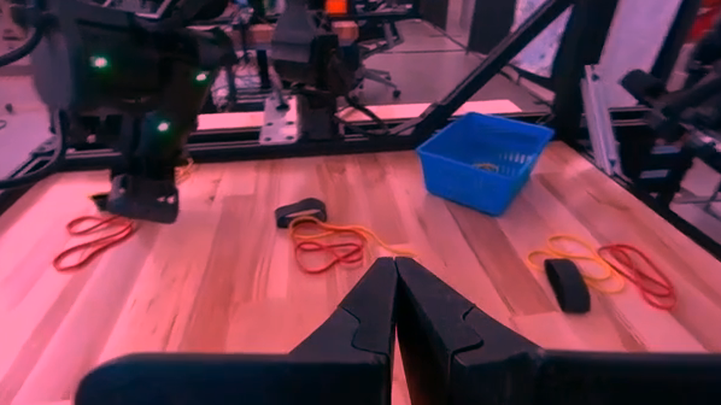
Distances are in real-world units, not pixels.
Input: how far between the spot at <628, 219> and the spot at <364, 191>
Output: Around 292 millimetres.
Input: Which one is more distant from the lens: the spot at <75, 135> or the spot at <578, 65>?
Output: The spot at <578, 65>.
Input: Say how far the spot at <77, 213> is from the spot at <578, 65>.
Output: Around 647 millimetres.
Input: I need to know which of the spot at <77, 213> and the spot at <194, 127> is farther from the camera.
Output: The spot at <77, 213>.
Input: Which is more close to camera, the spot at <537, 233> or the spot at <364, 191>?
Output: The spot at <537, 233>.
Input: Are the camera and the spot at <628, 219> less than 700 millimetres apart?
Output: Yep.
